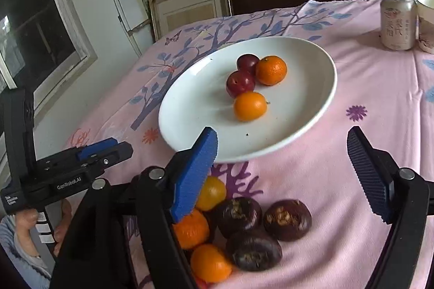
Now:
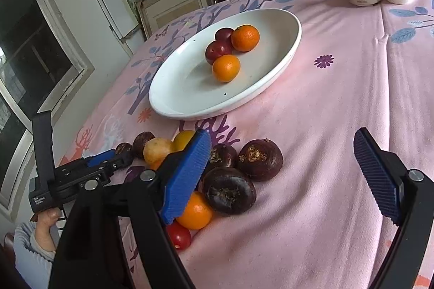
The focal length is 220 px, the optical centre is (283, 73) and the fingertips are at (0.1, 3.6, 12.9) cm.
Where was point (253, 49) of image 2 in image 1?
[278, 84]
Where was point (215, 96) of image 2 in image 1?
[235, 135]
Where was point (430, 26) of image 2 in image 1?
out of view
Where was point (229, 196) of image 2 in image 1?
[256, 257]
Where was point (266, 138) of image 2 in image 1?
[296, 198]
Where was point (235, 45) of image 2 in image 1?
[259, 77]
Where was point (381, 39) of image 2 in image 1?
[414, 94]
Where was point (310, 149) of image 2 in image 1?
[340, 212]
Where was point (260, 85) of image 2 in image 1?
[289, 136]
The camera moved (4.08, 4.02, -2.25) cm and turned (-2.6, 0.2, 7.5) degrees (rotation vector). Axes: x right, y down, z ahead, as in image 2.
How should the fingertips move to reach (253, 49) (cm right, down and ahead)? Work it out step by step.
Same point in image 1: (278, 84)
Lens distortion: small
Without the rotation = (278, 84) rotated by (2.6, -0.2, -7.5) degrees = (278, 75)
Shift in y = 75 - 49 = 26 px
Pixels from centre = 75 - 73 = 2 px
Depth = (focal length * move down - pixels from centre * move ahead) / shift = (220 * 4.02 - 2 * (-2.25)) / 26 = (884.4 - (-4.5)) / 26 = 888.9 / 26 = 34.2 cm
Right of the camera ~ -4.8 cm
Down from the camera ~ -3.8 cm
Offset = (right, down, depth) - fingertips = (-4.8, -3.8, 34.2) - (0.1, 3.6, 12.9) = (-4.9, -7.4, 21.3) cm
Between the fingers? no
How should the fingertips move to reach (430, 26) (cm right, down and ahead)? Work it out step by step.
Same point in image 1: out of view, so can't triangulate
Depth ~ 24.9 cm
Right of the camera ~ 20.4 cm
Down from the camera ~ -6.5 cm
Offset = (right, down, depth) - fingertips = (20.4, -6.5, 24.9) - (0.1, 3.6, 12.9) = (20.3, -10.1, 12.0) cm
Between the fingers? no
